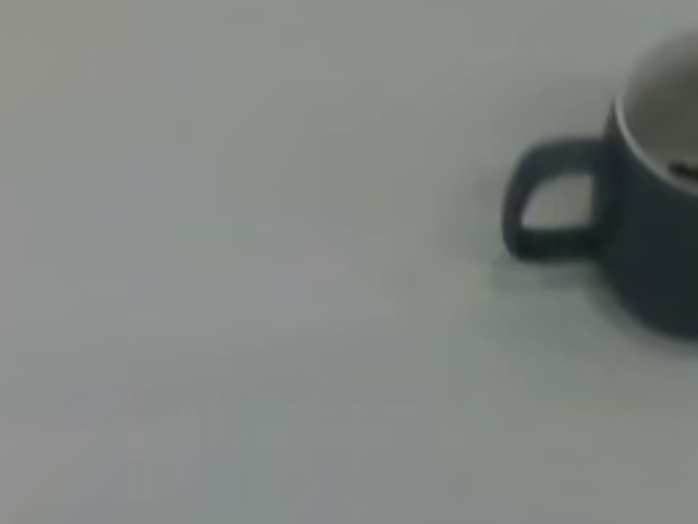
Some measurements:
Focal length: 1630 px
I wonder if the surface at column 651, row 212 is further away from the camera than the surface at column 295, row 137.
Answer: nope
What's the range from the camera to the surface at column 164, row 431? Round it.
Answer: 60 centimeters
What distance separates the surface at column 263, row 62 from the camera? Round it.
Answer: 70 centimeters
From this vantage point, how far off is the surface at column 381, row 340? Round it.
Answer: 62 centimeters
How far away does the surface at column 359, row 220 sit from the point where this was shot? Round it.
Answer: 65 centimeters
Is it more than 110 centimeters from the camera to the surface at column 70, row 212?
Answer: nope
